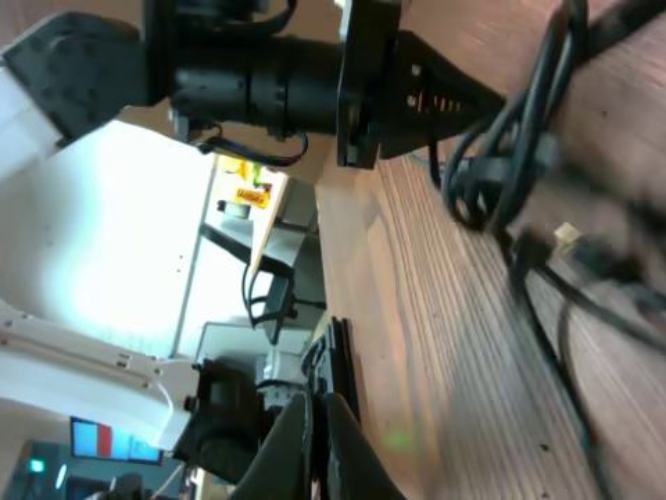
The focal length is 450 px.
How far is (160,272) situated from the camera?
293.3 cm

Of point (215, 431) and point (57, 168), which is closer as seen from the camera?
point (215, 431)

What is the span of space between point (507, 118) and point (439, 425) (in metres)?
0.21

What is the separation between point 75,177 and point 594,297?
2.90 meters

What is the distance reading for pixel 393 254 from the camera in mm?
451

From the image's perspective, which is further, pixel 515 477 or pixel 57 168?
pixel 57 168

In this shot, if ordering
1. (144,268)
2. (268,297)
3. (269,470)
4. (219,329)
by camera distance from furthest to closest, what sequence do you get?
1. (219,329)
2. (144,268)
3. (268,297)
4. (269,470)

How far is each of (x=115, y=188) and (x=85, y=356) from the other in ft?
8.45

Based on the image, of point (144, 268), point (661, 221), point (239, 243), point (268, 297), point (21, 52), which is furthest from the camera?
point (144, 268)

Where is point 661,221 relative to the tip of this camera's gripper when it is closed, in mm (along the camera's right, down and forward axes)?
(142, -47, 98)

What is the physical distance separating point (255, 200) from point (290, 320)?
82.1cm

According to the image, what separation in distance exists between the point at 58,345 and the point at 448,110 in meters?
0.33

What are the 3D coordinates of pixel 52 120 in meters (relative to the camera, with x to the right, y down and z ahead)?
(-0.160, -0.074, 0.250)

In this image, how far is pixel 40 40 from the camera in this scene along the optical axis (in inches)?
9.18

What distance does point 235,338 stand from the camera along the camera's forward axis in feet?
10.30

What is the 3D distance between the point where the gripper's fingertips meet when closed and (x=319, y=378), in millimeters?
413

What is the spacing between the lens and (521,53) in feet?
1.04

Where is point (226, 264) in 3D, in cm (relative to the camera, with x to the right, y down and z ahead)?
(-70.0, 9.6, 294.1)

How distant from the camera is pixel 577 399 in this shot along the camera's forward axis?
213mm

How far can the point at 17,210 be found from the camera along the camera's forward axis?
2.63m

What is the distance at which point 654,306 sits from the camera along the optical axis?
0.19m

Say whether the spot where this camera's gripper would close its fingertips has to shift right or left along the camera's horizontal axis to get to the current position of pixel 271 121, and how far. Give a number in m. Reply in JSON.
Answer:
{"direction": "left", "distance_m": 0.035}

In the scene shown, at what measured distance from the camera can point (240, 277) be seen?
2.99 m

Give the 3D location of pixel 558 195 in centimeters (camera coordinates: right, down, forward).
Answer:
(12.5, -3.1, 25.4)

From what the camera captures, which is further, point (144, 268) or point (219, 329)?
point (219, 329)

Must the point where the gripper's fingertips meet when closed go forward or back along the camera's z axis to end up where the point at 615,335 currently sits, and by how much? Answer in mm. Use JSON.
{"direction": "forward", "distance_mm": 107}

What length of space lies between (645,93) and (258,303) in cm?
265.1
